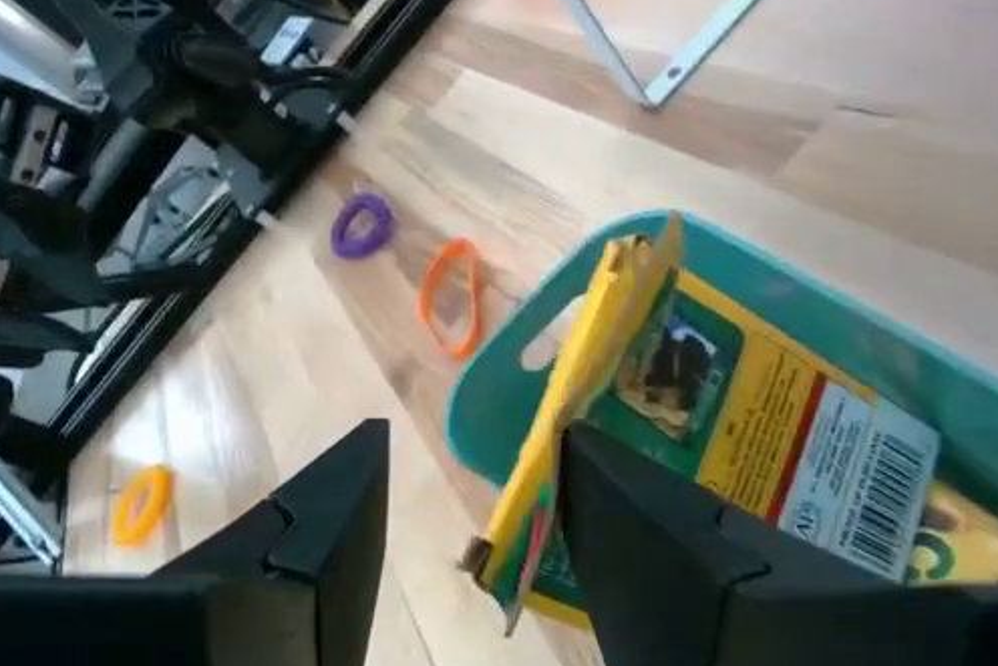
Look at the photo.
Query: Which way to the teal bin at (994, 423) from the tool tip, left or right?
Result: Right.
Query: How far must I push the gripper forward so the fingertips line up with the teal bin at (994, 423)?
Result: ~2.1 centimeters.
